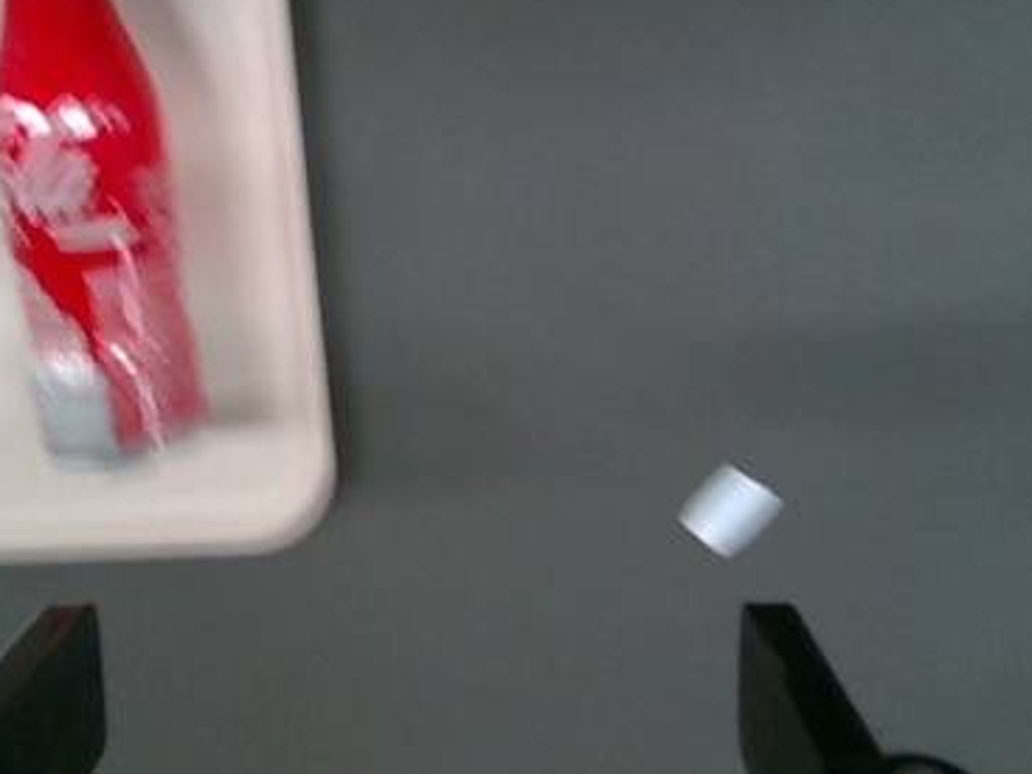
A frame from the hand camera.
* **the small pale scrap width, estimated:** 30mm
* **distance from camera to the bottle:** 320mm
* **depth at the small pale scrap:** 393mm
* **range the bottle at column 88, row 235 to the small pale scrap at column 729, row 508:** 240mm
